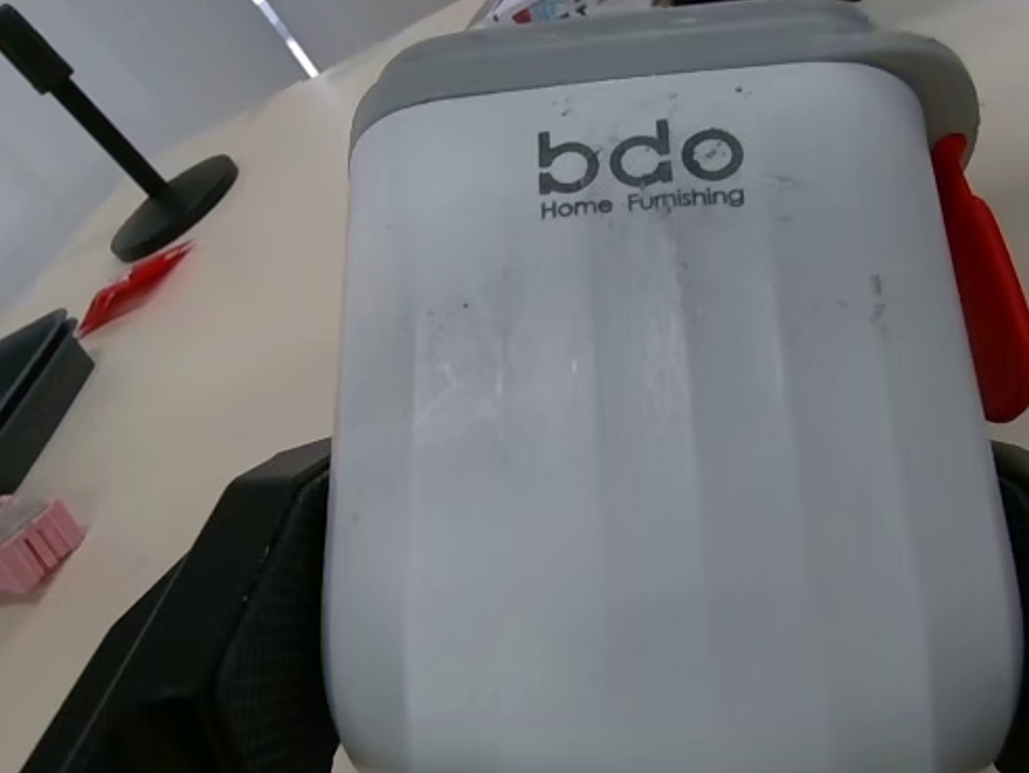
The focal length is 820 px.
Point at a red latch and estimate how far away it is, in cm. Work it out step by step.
Location: (1000, 330)
Endpoints: (960, 136), (1019, 413)
Span in the image = sqrt((1019 - 960)^2 + (413 - 136)^2) = 283 px
True span: about 3.2 cm
Distance from the camera = focal length * true span / span in the image = 820 * 3.2 / 283 = 9.3 cm
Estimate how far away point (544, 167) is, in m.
0.080
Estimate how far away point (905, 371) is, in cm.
7.1
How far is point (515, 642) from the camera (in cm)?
6.5
